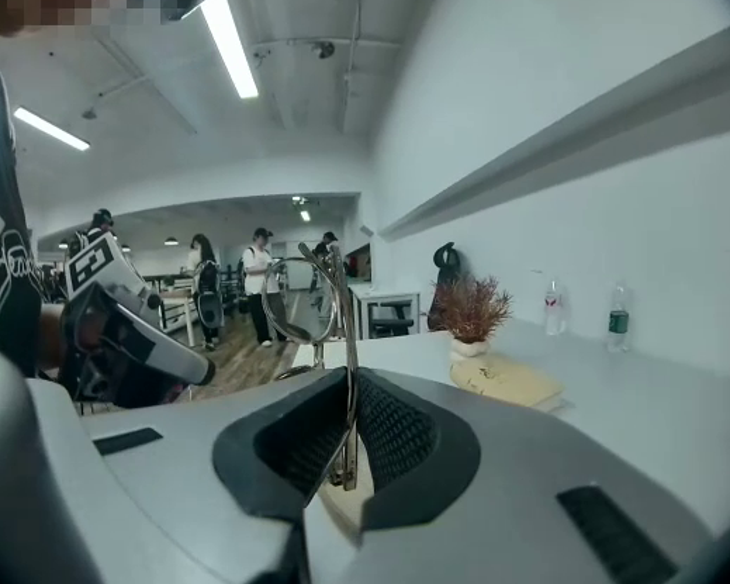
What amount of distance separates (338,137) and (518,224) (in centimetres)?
297.6

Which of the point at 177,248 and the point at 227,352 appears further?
the point at 177,248

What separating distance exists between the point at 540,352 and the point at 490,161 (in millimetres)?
805

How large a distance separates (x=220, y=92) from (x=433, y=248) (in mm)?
3220

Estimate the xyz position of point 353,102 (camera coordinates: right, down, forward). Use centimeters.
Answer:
(-11.7, -234.0, 203.3)

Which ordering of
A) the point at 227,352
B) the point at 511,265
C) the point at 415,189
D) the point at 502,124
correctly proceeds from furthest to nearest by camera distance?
the point at 227,352
the point at 415,189
the point at 511,265
the point at 502,124

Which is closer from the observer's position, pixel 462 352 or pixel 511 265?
pixel 462 352

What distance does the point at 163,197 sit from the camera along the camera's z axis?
2337mm

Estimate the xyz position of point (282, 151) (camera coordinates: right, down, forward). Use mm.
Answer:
(-1222, -2059, 2596)

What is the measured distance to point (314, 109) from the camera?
2240mm

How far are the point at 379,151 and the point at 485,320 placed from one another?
266.1 centimetres

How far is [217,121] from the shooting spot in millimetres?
2183

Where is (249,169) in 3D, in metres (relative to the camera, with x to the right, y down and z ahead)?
(-1.689, -1.764, 2.549)

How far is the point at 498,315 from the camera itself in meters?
0.471

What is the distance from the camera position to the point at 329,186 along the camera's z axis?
9.155 feet

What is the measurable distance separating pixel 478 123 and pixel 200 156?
372.3cm

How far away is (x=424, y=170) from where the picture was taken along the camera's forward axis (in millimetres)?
1398

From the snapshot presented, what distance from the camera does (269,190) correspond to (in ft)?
8.679

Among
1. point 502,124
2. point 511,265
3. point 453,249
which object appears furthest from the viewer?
point 453,249

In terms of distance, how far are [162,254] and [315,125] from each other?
465.0 cm

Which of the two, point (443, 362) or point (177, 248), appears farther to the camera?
point (177, 248)

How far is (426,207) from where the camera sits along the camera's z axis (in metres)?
1.610

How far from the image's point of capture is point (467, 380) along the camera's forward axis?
1.451 ft
